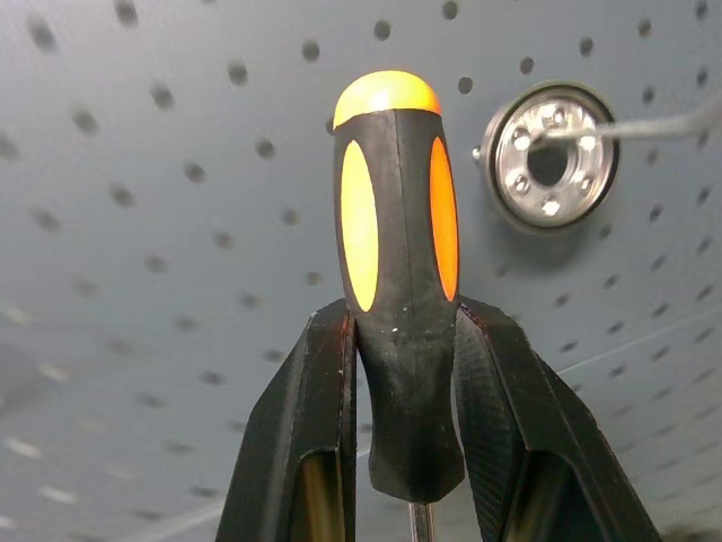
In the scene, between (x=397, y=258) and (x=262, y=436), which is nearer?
(x=262, y=436)

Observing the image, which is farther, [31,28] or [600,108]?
[600,108]

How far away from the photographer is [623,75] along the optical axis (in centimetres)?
17.5

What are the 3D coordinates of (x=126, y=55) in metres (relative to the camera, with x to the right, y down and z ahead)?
(-0.076, -0.070, 0.142)

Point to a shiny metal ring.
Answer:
(549, 155)

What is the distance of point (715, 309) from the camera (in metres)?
0.226

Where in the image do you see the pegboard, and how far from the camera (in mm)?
(169,169), 156 mm

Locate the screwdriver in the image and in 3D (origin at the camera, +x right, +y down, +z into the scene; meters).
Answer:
[397, 282], at (0.007, 0.002, 0.085)

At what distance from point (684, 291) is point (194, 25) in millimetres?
245

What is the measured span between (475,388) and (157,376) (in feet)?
0.491

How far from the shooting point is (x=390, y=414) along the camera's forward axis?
0.089 meters

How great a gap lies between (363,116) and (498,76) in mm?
102

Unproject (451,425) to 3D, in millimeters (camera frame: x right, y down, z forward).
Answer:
(19, 31, 90)

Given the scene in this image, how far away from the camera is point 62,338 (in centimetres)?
17.1

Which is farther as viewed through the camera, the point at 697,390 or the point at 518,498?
the point at 697,390

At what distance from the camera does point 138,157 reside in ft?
0.501

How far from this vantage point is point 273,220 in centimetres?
16.9

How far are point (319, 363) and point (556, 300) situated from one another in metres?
0.164

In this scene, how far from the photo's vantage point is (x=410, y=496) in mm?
91

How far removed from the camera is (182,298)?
17.3 cm
